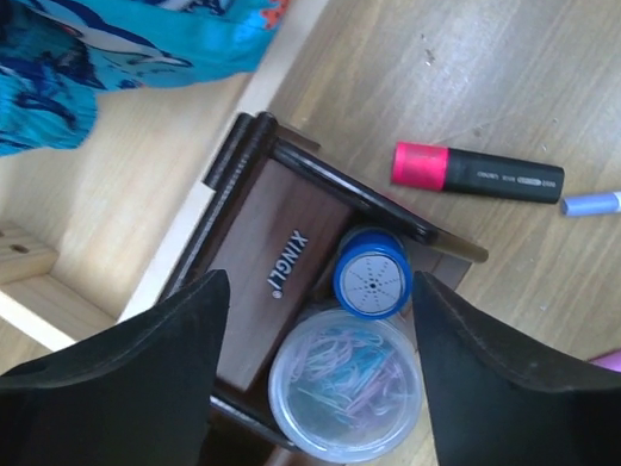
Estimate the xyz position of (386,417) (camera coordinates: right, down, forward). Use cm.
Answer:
(3.1, 7.5, 18.9)

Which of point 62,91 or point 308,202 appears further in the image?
point 308,202

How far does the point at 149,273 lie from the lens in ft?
0.936

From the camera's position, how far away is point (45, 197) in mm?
344

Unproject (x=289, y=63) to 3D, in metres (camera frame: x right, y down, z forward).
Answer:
(-0.012, -0.094, 0.258)

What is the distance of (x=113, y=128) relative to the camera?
0.330 meters

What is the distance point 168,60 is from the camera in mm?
194

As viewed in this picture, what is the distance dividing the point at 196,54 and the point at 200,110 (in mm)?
141

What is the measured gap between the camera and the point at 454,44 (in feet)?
0.949

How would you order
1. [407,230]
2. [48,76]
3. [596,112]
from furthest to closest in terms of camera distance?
[596,112] → [407,230] → [48,76]

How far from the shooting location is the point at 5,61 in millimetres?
141

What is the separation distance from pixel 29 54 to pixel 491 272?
0.886 ft

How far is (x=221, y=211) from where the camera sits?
7.03 inches

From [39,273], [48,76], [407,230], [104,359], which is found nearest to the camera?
[104,359]

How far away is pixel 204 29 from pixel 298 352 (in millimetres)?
126

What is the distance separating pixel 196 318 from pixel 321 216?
7.8 centimetres

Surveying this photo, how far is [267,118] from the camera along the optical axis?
17.0 cm

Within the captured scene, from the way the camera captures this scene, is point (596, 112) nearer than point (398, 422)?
No

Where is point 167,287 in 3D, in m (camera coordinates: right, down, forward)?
(-0.055, 0.021, 0.183)

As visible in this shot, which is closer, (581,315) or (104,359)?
(104,359)

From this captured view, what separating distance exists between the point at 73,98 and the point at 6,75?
0.077ft

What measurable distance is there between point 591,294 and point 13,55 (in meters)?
0.326

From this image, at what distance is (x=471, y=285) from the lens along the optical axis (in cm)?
30.3
